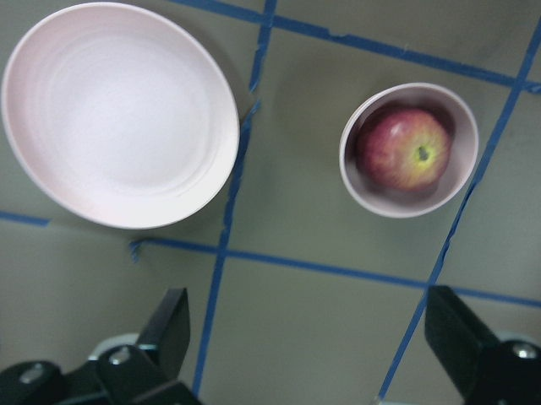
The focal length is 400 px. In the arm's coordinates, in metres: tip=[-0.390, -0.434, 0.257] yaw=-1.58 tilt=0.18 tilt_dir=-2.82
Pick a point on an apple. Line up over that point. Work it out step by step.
Apple: at (404, 143)
Going straight down, the gripper lands at: (279, 150)
Offset right in the picture: about 0.100 m
Offset up in the picture: about 0.018 m
Picture right, in the arm's axes = (cos(yaw), sin(yaw)) = (cos(-1.58), sin(-1.58)) = (-0.009, -1.000)
Picture up, in the arm's axes = (-sin(yaw), cos(yaw)) = (1.000, -0.009)
Move = offset right * picture right + offset up * picture up = 0.100 * (-0.009, -1.000) + 0.018 * (1.000, -0.009) = (0.017, -0.100) m
Target = tip + move = (-0.390, -0.434) + (0.017, -0.100) = (-0.373, -0.534) m
Distance to move = sqrt(0.017^2 + (-0.100)^2) = 0.101 m
Lined up before the move (within 0.02 m)? 0.101 >= 0.02, so no
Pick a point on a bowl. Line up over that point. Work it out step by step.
Bowl: at (390, 202)
Going straight down, the gripper lands at: (279, 150)
Offset right in the picture: about 0.098 m
Offset up in the picture: about -0.041 m
Picture right, in the arm's axes = (cos(yaw), sin(yaw)) = (cos(-1.58), sin(-1.58)) = (-0.009, -1.000)
Picture up, in the arm's axes = (-sin(yaw), cos(yaw)) = (1.000, -0.009)
Move = offset right * picture right + offset up * picture up = 0.098 * (-0.009, -1.000) + (-0.041) * (1.000, -0.009) = (-0.042, -0.098) m
Target = tip + move = (-0.390, -0.434) + (-0.042, -0.098) = (-0.432, -0.532) m
Distance to move = sqrt((-0.042)^2 + (-0.098)^2) = 0.107 m
Lined up before the move (within 0.02 m)? 0.107 >= 0.02, so no
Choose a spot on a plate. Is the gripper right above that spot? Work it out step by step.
Plate: at (121, 116)
Going straight down, the gripper lands at: (279, 150)
Offset right in the picture: about -0.143 m
Offset up in the picture: about 0.039 m
Picture right, in the arm's axes = (cos(yaw), sin(yaw)) = (cos(-1.58), sin(-1.58)) = (-0.009, -1.000)
Picture up, in the arm's axes = (-sin(yaw), cos(yaw)) = (1.000, -0.009)
Move = offset right * picture right + offset up * picture up = -0.143 * (-0.009, -1.000) + 0.039 * (1.000, -0.009) = (0.040, 0.143) m
Target = tip + move = (-0.390, -0.434) + (0.040, 0.143) = (-0.350, -0.291) m
Distance to move = sqrt(0.040^2 + 0.143^2) = 0.148 m
Lined up (within 0.02 m)? 0.148 >= 0.02, so no
